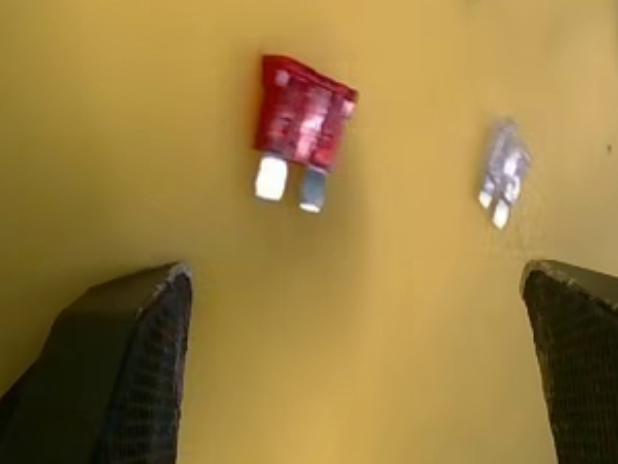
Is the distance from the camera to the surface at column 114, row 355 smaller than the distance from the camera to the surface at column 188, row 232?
Yes
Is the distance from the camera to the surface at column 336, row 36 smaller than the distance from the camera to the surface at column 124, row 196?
No
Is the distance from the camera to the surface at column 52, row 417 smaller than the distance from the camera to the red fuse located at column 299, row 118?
Yes
